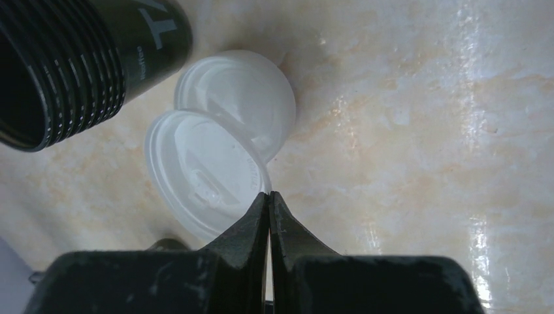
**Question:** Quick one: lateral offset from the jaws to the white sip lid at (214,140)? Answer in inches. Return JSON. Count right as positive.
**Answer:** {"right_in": -1.3}

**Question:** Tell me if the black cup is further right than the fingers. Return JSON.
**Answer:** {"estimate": false}

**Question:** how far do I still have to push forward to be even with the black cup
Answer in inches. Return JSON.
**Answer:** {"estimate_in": 2.2}

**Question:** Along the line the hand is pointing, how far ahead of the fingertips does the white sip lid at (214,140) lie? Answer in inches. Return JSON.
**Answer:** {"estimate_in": 1.3}

